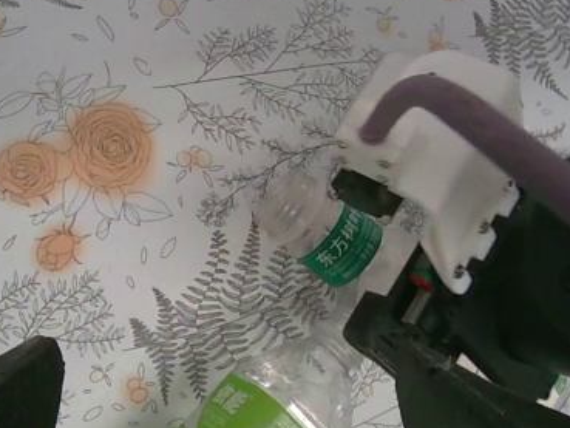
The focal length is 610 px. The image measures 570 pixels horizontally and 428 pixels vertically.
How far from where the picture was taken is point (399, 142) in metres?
0.197

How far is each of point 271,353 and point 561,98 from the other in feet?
0.913

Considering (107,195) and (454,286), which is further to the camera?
(107,195)

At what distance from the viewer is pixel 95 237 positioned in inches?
11.41

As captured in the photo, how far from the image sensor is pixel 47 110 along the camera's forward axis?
0.924 ft

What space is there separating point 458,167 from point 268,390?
0.469 ft

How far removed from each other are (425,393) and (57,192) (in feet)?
0.706

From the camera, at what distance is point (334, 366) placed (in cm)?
32.5

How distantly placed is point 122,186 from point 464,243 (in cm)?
16.5

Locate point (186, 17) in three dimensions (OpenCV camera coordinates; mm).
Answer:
(-51, -100, 317)

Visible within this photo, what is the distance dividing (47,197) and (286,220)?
11.7cm

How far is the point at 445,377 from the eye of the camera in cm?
11.4

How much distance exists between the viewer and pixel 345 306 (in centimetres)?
35.8

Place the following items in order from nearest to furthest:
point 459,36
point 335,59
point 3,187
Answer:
point 3,187 → point 335,59 → point 459,36

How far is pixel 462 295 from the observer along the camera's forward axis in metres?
0.228

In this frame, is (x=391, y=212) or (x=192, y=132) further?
(x=192, y=132)

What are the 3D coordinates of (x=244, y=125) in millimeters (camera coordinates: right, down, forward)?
(-22, -47, 331)

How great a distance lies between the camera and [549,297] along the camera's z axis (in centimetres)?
14.9

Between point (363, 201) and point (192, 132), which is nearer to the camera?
point (363, 201)

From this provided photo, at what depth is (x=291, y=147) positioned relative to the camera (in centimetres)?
34.4

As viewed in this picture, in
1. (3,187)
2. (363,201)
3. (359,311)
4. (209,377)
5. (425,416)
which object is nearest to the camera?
(425,416)

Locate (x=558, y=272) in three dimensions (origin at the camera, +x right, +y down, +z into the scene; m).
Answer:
(0.064, 0.014, 0.149)

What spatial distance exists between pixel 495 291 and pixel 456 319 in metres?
0.022
